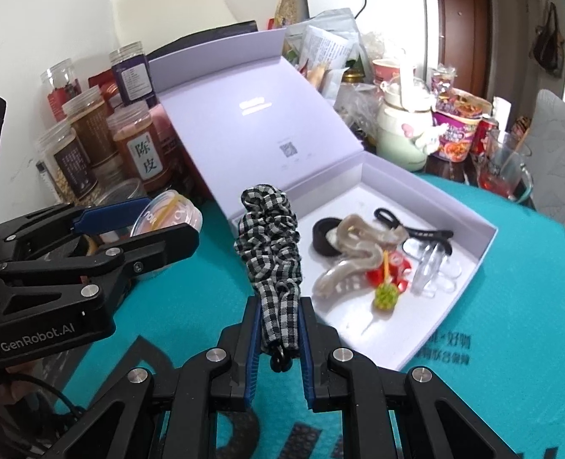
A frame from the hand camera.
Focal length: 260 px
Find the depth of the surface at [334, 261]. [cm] around 29.0 cm
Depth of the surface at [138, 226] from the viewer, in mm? around 150 mm
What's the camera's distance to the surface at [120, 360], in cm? around 22.5 cm
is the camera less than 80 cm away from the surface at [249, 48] yes
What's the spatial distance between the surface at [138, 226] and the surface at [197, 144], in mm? around 176 mm
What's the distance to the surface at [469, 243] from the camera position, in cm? around 26.2 cm
